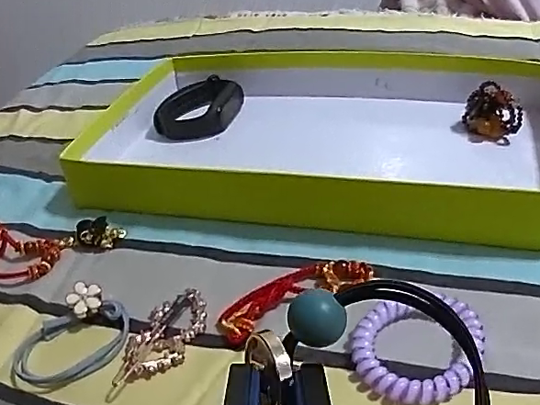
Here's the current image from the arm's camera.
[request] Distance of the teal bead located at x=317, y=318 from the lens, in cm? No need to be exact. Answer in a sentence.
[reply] The teal bead located at x=317, y=318 lies at roughly 12 cm from the camera.
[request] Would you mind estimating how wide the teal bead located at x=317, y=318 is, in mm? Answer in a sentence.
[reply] The span of the teal bead located at x=317, y=318 from edge to edge is 13 mm.
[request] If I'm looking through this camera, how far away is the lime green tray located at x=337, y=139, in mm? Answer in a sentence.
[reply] The camera is separated from the lime green tray located at x=337, y=139 by 341 mm.
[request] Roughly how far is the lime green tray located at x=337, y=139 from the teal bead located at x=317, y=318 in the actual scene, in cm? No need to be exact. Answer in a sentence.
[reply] The distance from the lime green tray located at x=337, y=139 to the teal bead located at x=317, y=318 is 23 cm.
